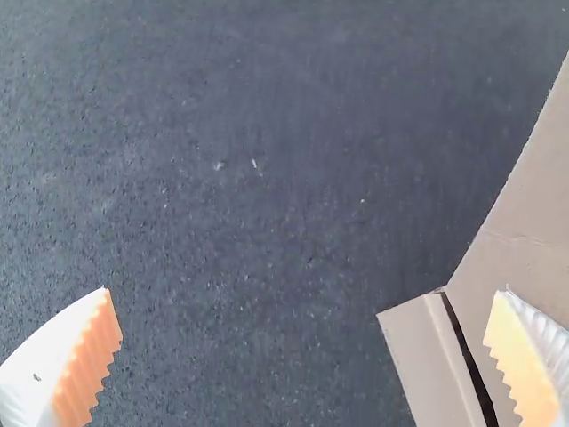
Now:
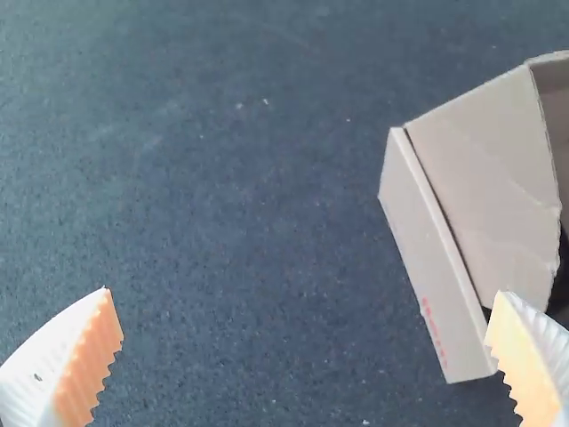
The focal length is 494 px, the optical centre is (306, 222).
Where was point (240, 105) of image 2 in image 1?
[219, 165]
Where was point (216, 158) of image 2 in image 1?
[183, 240]
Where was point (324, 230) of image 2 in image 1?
[319, 355]
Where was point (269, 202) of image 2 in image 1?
[251, 311]
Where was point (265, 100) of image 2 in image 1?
[253, 162]
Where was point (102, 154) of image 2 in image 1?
[42, 212]
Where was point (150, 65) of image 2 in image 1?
[107, 89]
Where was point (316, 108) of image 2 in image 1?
[320, 179]
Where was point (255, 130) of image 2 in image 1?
[237, 204]
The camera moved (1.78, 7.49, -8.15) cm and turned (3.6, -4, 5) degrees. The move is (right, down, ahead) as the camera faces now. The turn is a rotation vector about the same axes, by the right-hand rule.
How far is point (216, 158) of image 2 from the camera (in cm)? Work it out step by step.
Same point in image 1: (183, 240)
Lens distortion: small
With the camera's turn undone = (183, 240) rotated by (-3.6, 4, -5) degrees = (222, 280)
Disparity in y = 280 − 158 = 122 px
Pixels from centre = 280 − 222 = 58 px
Depth = (focal length × move down − pixels from centre × move ahead) / disparity = (494 × 7.49 − 58 × (-8.15)) / 122 = (3700.06 − (-472.7)) / 122 = 4172.76 / 122 = 34.2 cm
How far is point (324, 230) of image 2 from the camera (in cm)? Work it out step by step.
Same point in image 1: (319, 355)
Lens distortion: small
With the camera's turn undone = (319, 355) rotated by (-3.6, 4, -5) degrees = (367, 386)
Disparity in y = 386 − 230 = 156 px
Pixels from centre = 386 − 222 = 164 px
Depth = (focal length × move down − pixels from centre × move ahead) / disparity = (494 × 7.49 − 164 × (-8.15)) / 156 = (3700.06 − (-1336.6)) / 156 = 5036.66 / 156 = 32.3 cm
